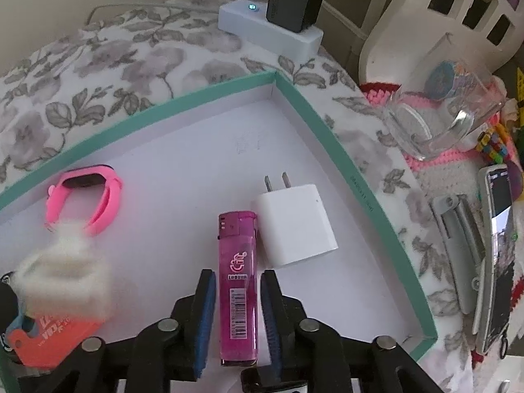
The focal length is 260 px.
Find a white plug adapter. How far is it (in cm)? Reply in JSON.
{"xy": [296, 231], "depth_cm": 13.7}
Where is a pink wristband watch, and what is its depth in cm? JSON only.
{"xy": [96, 175], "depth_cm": 15.7}
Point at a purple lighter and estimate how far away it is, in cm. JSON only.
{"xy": [238, 300], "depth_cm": 12.3}
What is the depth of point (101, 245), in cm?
15.8
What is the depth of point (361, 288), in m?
0.152
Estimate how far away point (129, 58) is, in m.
0.227
